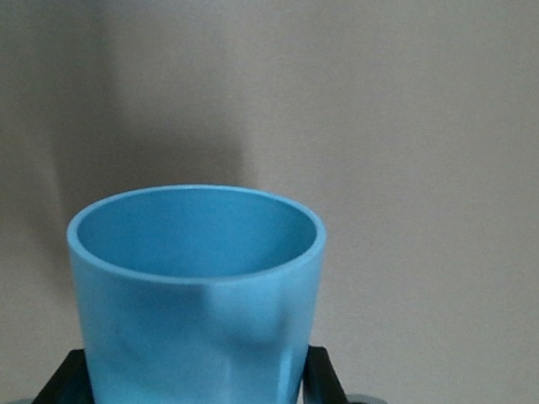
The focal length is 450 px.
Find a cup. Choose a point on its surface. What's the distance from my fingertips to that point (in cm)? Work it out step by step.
Where the fingertips would meet: at (198, 364), depth ≈ 16.4 cm
Cup: at (193, 344), depth ≈ 11.8 cm
Forward = object depth - fingertip depth = 11.8 - 16.4 = -4.6 cm
Right of the fingertips ≈ 0.2 cm
Down from the fingertips ≈ -2.2 cm
Straight-line distance = √(forward² + right² + down²) = √((-4.6)² + 0.2² + (-2.2)²) = 5.1 cm
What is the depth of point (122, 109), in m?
0.187
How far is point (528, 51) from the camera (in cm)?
20.9
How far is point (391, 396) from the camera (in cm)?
22.1
